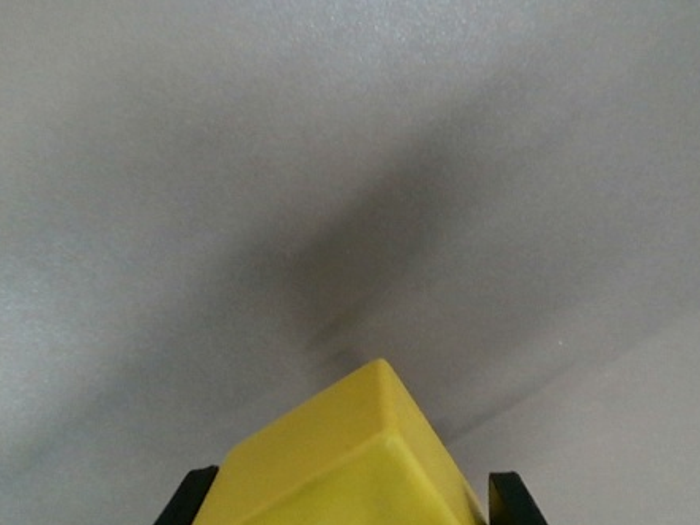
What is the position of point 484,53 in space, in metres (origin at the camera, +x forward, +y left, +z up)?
(0.162, -0.036, 0.056)

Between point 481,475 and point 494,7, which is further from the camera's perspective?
point 481,475

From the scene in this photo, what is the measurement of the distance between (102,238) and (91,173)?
1.8 cm

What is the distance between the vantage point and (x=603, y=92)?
164 mm

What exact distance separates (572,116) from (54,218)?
0.476 ft

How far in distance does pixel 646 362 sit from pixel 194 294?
0.140 meters

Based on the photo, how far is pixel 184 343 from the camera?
18.4 cm

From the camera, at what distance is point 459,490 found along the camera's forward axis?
5.50 inches

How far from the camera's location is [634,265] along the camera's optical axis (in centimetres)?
17.8

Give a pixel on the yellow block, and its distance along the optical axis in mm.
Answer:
(348, 522), 117 mm

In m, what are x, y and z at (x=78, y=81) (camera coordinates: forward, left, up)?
(0.164, 0.070, 0.047)

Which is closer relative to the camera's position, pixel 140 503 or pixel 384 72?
pixel 384 72

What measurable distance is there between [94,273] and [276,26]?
0.085m

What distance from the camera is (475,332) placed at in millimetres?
183

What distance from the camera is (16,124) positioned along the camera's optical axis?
0.167m

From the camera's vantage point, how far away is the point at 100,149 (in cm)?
16.9

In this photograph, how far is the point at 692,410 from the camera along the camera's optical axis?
7.51 inches
